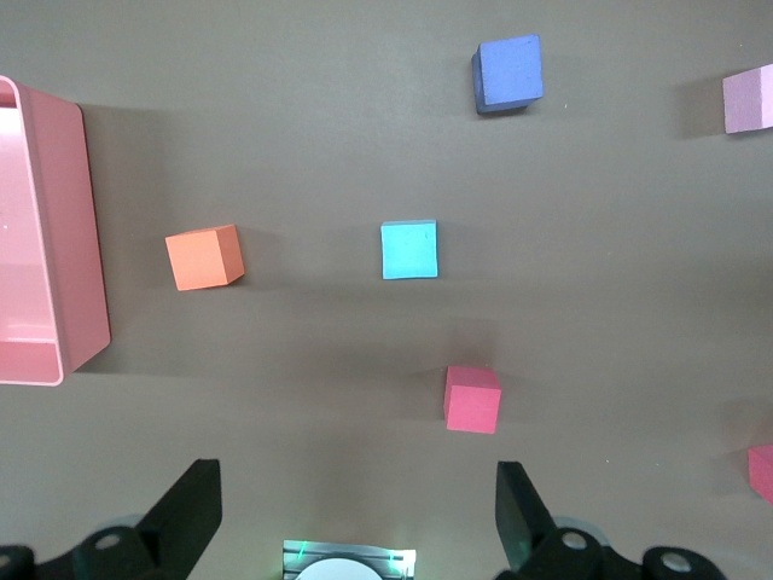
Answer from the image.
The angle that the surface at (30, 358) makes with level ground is 83°.
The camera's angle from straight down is 15°.
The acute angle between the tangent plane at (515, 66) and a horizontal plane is 3°.
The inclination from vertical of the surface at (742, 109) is 6°.
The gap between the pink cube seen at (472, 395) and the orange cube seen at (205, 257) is 27.6cm.
